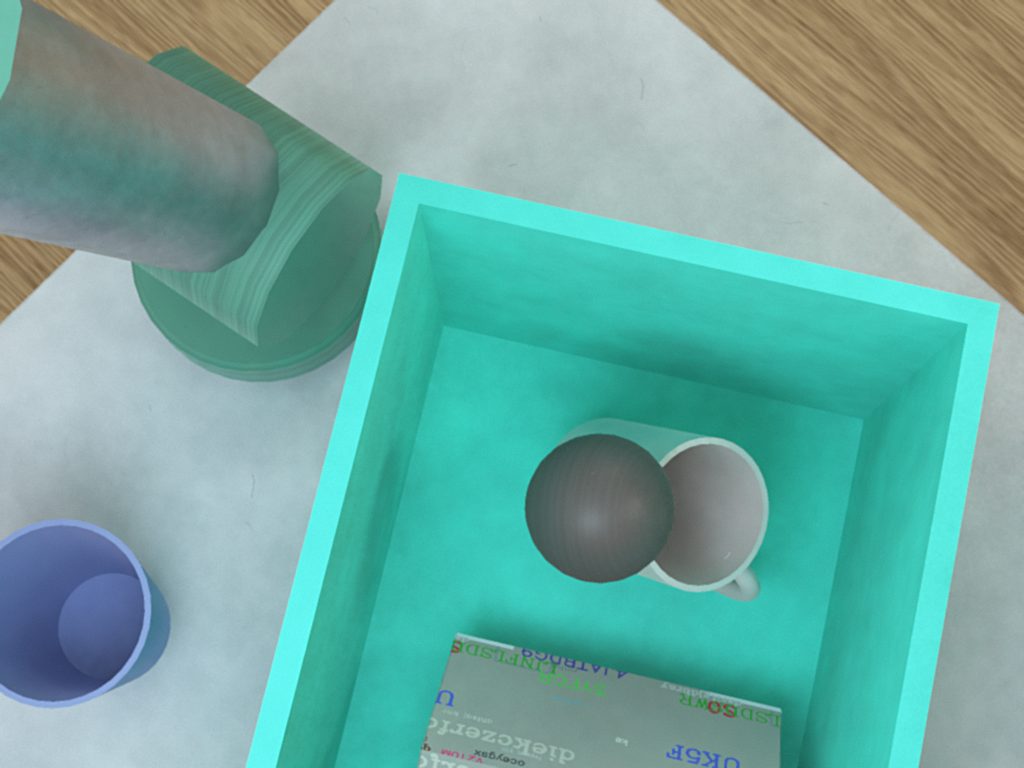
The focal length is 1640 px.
the cup @ <75, 614> vs the ball @ <599, 508>, which is further away
Answer: The cup
What is the depth value of the surface at <874, 274>? Give it in cm.
Answer: Around 92.0 cm
Measure the cup @ <75, 614> to the ball @ <599, 508>, straight line. Give it in cm.
Answer: Around 33.4 cm
